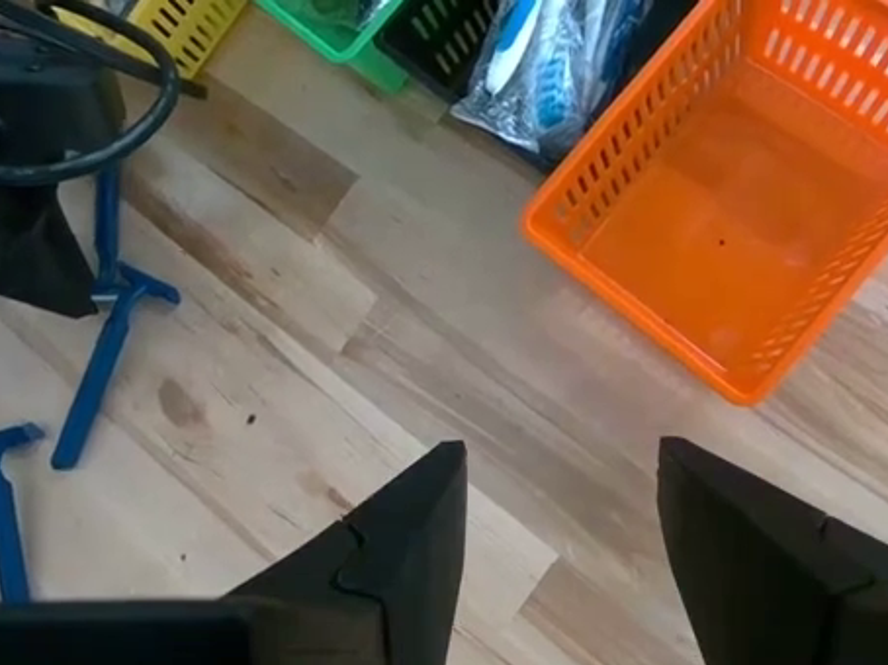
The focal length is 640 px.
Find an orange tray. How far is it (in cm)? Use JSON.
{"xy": [808, 110], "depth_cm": 28.3}
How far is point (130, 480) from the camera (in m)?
0.332
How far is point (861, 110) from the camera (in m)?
0.271
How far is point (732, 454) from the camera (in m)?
0.277
